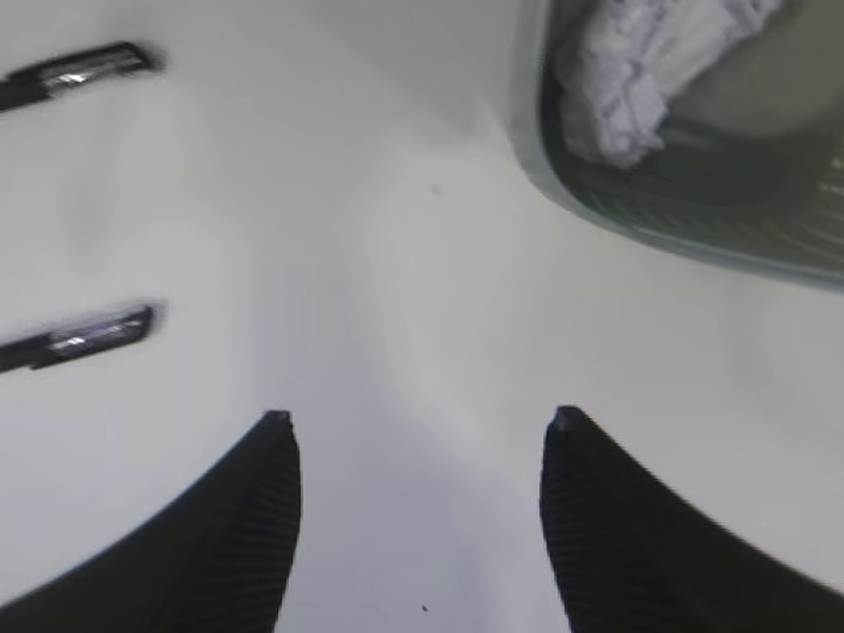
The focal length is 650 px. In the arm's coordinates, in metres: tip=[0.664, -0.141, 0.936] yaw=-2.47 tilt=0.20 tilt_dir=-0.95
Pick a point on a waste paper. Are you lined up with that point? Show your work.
Waste paper: at (653, 65)
Going straight down, the gripper lands at: (407, 277)
Gap right in the picture ≈ 0.082 m
Gap up in the picture ≈ 0.077 m
Picture right, in the arm's axes = (cos(yaw), sin(yaw)) = (cos(-2.47), sin(-2.47)) = (-0.783, -0.622)
Picture up, in the arm's axes = (-sin(yaw), cos(yaw)) = (0.622, -0.783)
Move = gap right · picture right + gap up · picture up = 0.082 · (-0.783, -0.622) + 0.077 · (0.622, -0.783) = (-0.016, -0.111) m
Goal = tip + move = (0.664, -0.141) + (-0.016, -0.111) = (0.648, -0.252) m
Length of the move = √((-0.016)² + (-0.111)²) = 0.112 m
Lined up (within 0.02 m)? 0.112 ≥ 0.02, so no
